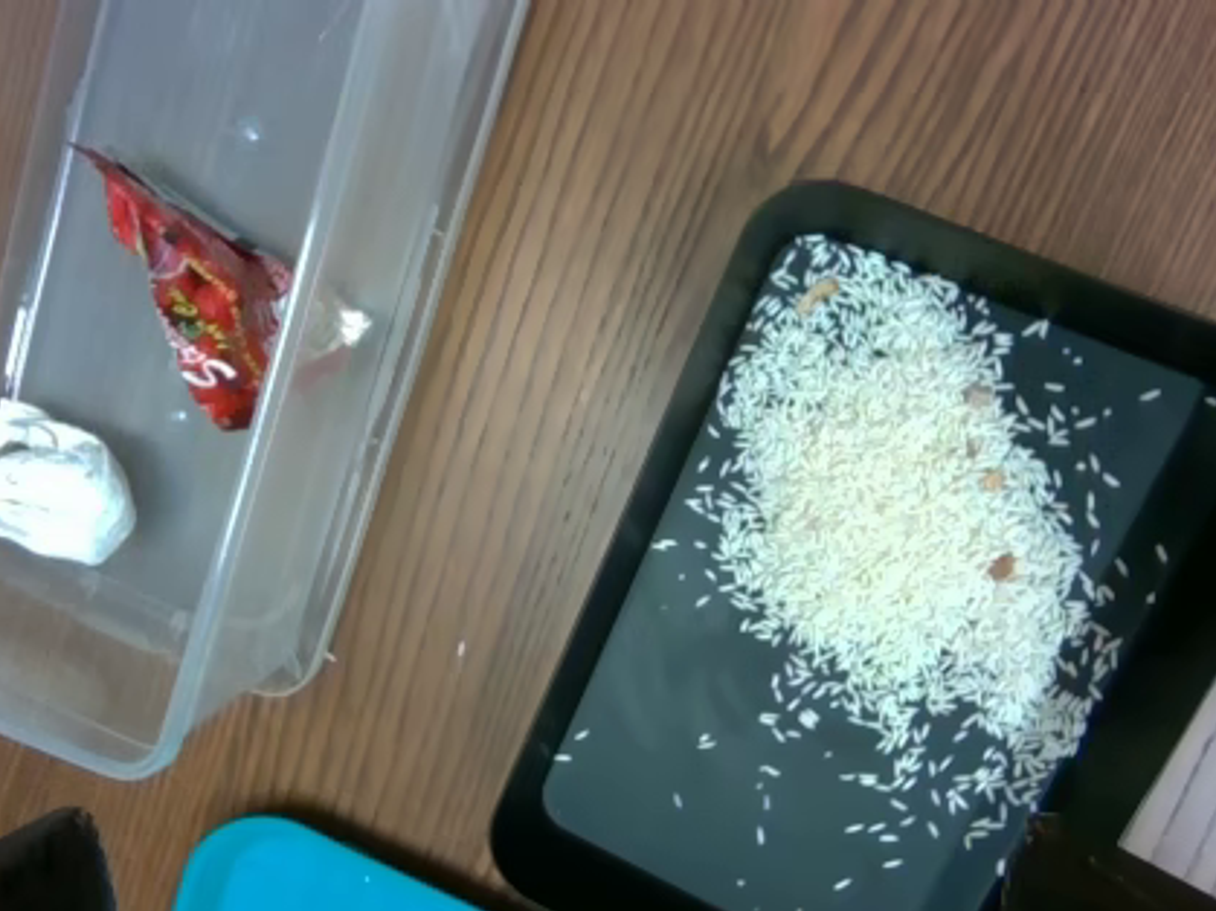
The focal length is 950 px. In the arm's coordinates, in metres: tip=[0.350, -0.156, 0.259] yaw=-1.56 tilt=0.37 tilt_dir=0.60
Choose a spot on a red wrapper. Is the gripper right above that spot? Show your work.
Red wrapper: pixel (216, 277)
Spot straight below the gripper: (706, 525)
Gap right in the image ≈ -0.178 m
Gap up in the image ≈ 0.091 m
Image right, in the arm's axes = (cos(yaw), sin(yaw)) = (cos(-1.56), sin(-1.56)) = (0.011, -1.000)
Image up, in the arm's axes = (-sin(yaw), cos(yaw)) = (1.000, 0.011)
Move = gap right · image right + gap up · image up = -0.178 · (0.011, -1.000) + 0.091 · (1.000, 0.011) = (0.089, 0.179) m
Goal = tip + move = (0.350, -0.156) + (0.089, 0.179) = (0.439, 0.023) m
Distance to move = √(0.089² + 0.179²) = 0.200 m
Lined up (within 0.02 m)? 0.200 ≥ 0.02, so no
